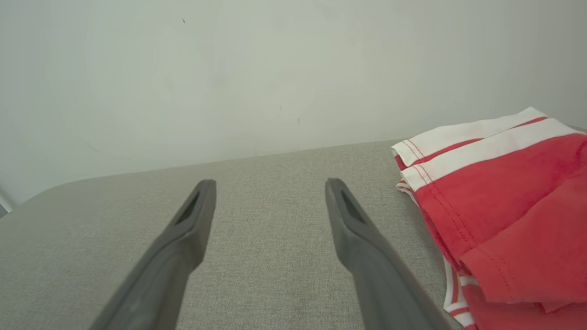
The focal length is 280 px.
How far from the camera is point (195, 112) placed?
599 millimetres

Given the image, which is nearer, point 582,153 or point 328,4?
point 582,153

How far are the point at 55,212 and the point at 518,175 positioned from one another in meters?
0.61

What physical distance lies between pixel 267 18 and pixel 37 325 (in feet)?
1.71

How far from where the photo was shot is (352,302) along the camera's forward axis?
0.707ft

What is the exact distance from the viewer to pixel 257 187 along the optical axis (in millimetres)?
367

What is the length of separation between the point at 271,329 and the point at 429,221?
0.486 ft

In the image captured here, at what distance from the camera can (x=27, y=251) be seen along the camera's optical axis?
34.9cm

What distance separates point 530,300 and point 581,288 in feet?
0.09

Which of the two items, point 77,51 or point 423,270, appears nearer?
point 423,270

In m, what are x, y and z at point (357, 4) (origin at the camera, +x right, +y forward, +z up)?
(0.108, 0.458, 0.269)

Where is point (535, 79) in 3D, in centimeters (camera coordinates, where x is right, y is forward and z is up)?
(42.3, 48.7, 14.9)

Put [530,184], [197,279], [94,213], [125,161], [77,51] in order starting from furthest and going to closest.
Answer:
[125,161] > [77,51] > [94,213] > [197,279] > [530,184]

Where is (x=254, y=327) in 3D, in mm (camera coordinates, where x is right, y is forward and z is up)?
(-30, 213, -125)

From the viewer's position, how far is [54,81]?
23.59 inches

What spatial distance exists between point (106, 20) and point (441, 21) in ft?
2.04

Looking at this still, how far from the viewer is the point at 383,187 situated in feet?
1.05

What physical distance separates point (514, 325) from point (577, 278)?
0.145 feet

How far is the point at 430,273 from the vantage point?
0.735ft

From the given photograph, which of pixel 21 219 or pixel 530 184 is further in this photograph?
pixel 21 219

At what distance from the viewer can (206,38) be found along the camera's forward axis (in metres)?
0.51

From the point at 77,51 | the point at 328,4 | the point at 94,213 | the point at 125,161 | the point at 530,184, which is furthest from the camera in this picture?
the point at 125,161

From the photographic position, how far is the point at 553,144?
0.732ft
